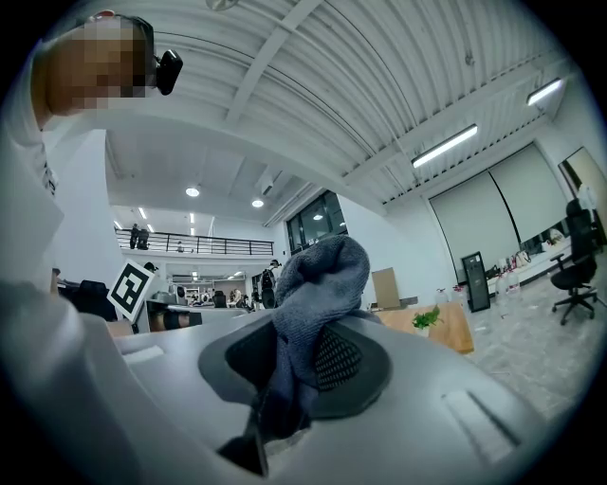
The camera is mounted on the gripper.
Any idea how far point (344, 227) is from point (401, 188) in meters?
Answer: ~2.48 m
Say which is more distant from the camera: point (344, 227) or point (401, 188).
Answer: point (344, 227)
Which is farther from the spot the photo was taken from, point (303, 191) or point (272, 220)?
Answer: point (272, 220)
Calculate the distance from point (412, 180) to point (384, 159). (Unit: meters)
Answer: ~1.60 m
